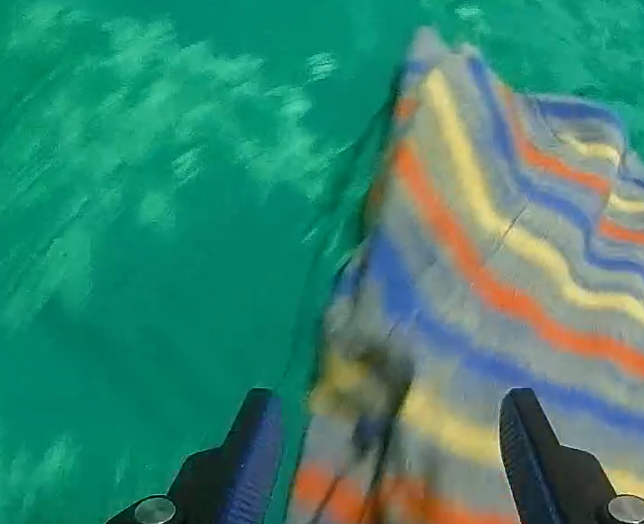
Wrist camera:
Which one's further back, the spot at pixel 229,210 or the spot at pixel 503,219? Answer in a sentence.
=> In terms of distance to the camera, between the spot at pixel 229,210 and the spot at pixel 503,219 the larger belongs to the spot at pixel 503,219.
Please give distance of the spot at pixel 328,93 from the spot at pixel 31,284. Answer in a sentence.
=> A straight line from the spot at pixel 328,93 to the spot at pixel 31,284 would be 5.8 inches long.
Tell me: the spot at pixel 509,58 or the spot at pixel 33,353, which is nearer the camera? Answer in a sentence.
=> Looking at the spot at pixel 509,58 and the spot at pixel 33,353, what sits nearer the lens is the spot at pixel 33,353.
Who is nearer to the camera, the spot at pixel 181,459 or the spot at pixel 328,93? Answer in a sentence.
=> Out of the spot at pixel 181,459 and the spot at pixel 328,93, closest to the camera is the spot at pixel 181,459.
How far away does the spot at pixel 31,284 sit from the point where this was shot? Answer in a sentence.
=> The depth of the spot at pixel 31,284 is 6.0 inches.
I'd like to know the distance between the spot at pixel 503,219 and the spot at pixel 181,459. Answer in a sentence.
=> The actual distance between the spot at pixel 503,219 and the spot at pixel 181,459 is close to 6.3 inches.
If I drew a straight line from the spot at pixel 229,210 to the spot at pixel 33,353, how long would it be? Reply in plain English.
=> Straight-line distance, the spot at pixel 229,210 to the spot at pixel 33,353: 3.2 inches.
